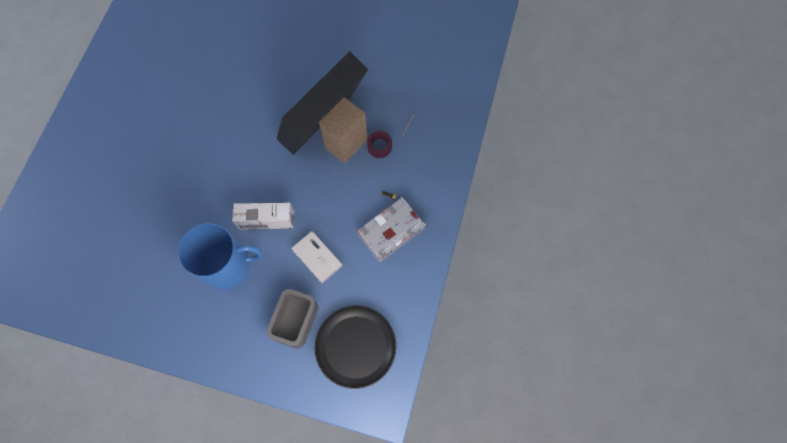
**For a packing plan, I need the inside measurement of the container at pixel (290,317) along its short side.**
4.6 cm.

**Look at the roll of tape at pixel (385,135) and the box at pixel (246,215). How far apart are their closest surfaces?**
18.0 cm.

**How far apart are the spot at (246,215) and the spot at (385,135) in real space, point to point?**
29.6 cm.

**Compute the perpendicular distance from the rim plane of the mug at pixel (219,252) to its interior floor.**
11.0 cm.

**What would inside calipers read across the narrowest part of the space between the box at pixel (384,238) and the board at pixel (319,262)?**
5.6 cm.

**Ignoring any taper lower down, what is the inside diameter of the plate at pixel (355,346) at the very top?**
13.3 cm.

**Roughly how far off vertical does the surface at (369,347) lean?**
90 degrees.

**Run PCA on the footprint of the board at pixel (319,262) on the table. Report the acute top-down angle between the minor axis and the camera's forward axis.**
48 degrees.

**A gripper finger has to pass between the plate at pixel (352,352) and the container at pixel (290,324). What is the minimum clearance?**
1.5 cm.

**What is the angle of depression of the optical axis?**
72 degrees.

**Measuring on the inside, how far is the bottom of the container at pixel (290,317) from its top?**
4.0 cm.

